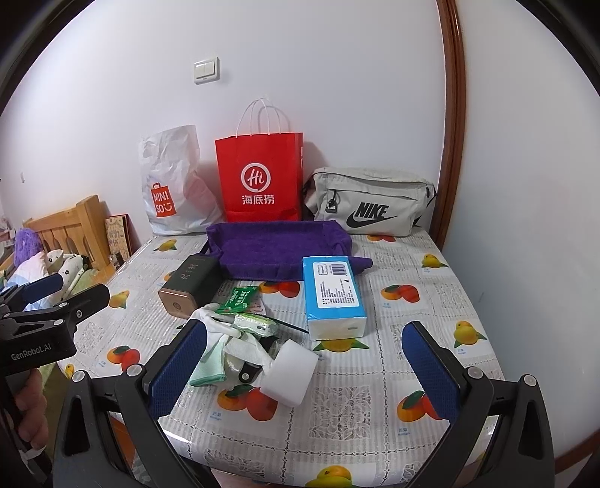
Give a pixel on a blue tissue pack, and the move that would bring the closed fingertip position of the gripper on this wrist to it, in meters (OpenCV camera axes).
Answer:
(331, 295), offset (0.041, 0.026, 0.233)

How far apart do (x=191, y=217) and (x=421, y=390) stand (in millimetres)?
685

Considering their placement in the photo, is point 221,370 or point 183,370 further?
point 221,370

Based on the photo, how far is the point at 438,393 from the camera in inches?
2.56

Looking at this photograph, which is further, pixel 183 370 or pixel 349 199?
pixel 349 199

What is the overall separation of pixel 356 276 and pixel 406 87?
2.029ft

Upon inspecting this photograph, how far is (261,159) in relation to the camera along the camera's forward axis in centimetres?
57.8

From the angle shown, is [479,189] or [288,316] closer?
[288,316]

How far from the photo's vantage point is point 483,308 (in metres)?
0.502

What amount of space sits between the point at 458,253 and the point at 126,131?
1.321m

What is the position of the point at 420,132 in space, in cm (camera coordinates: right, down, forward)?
(37.9, -40.5, 61.3)

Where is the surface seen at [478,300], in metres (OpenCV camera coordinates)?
(0.511, 0.131, 0.533)

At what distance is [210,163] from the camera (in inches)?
27.62

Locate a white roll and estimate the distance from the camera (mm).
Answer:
[290,372], 280 mm

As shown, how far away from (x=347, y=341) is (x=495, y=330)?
449 mm

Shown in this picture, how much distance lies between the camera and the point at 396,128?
2.030ft

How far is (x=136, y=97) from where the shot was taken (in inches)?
21.45

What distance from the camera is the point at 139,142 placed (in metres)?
0.643

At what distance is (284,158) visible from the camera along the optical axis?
0.574 m
